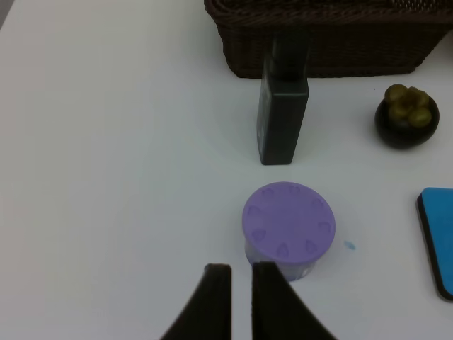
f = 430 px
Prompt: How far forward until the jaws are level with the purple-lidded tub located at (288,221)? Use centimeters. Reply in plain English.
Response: The approach-axis offset between the TCP and the purple-lidded tub located at (288,221) is 20.5 centimeters.

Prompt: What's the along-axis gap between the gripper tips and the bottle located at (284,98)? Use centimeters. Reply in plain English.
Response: Only counting the approach direction, the bottle located at (284,98) is forward of the fingertip plane by 26.3 centimeters.

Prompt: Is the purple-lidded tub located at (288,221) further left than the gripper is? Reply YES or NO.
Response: NO.

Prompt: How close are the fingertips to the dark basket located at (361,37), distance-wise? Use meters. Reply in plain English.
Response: From the end effector fingertips to the dark basket located at (361,37) it is 0.406 meters.

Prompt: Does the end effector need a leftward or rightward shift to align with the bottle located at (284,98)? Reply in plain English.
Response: To grasp the bottle located at (284,98), the jaws have to slide right.

